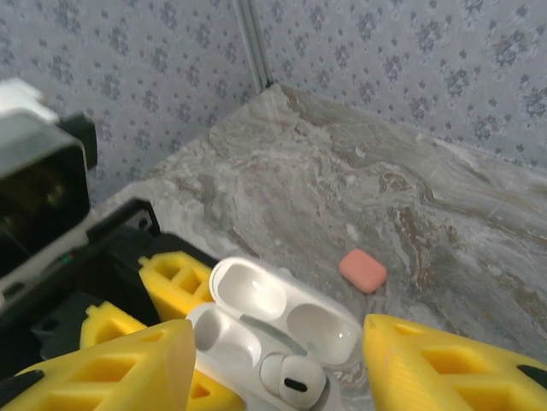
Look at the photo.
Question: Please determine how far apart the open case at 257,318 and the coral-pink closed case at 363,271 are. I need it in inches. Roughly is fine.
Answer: ~14 inches

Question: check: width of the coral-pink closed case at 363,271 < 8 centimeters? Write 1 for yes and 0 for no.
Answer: 1

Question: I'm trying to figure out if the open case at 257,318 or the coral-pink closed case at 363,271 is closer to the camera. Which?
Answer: The open case is nearer.

